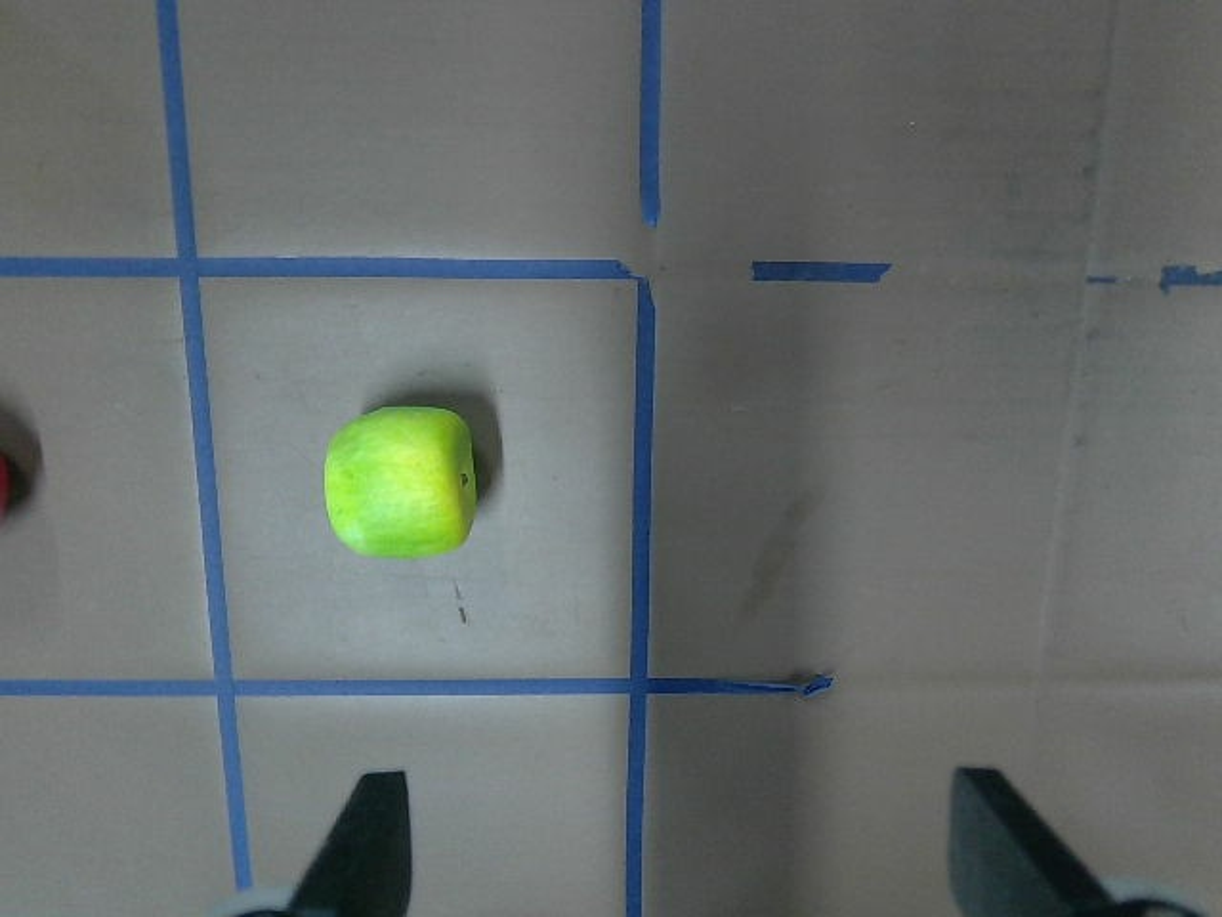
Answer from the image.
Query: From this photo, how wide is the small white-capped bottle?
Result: I'd need a view that shows the small white-capped bottle, and this one doesn't.
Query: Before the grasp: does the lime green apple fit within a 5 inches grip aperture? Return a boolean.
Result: True
